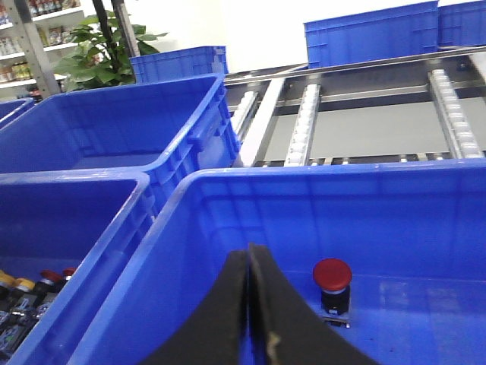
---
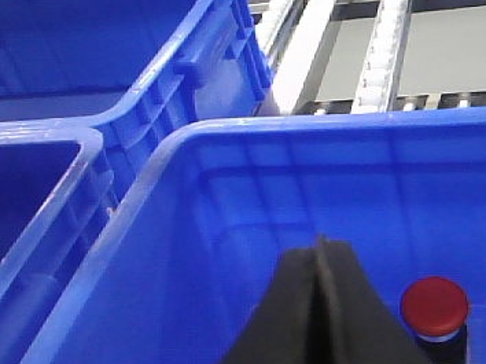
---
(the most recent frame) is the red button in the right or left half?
Right
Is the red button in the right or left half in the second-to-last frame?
Right
